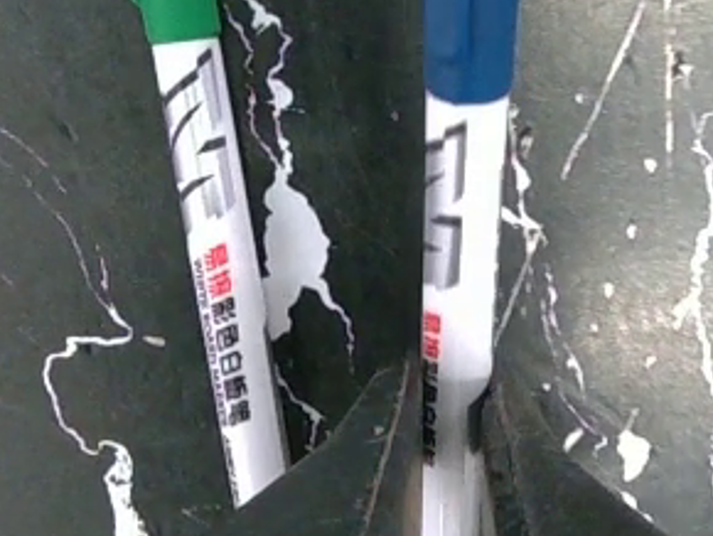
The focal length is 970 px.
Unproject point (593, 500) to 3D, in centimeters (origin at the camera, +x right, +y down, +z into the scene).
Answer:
(2.3, 2.2, 9.1)

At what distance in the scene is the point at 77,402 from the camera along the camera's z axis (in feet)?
0.568

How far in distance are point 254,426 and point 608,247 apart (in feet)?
0.213

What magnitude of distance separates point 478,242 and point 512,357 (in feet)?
0.149

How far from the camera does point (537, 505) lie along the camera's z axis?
90 mm

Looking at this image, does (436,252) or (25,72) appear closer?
(436,252)

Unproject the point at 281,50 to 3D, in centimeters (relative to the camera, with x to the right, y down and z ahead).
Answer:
(-1.1, -3.4, 15.3)

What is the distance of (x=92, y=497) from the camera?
17.8 cm

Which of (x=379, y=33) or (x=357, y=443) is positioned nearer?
(x=357, y=443)

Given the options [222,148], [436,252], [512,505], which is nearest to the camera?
[512,505]

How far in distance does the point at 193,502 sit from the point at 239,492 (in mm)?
16

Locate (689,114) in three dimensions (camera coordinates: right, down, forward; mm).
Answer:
(53, -24, 149)

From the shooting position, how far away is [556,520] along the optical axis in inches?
3.40

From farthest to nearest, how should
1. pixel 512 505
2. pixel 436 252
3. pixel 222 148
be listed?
pixel 222 148
pixel 436 252
pixel 512 505

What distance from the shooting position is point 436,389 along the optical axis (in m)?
0.140

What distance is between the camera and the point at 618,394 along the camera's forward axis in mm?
163

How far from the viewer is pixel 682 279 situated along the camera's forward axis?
156 mm

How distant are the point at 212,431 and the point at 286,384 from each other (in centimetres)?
1.6

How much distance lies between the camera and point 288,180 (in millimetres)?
159

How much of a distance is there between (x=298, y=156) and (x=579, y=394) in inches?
2.44

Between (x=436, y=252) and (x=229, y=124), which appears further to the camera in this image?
(x=229, y=124)

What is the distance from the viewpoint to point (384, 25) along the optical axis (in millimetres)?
150
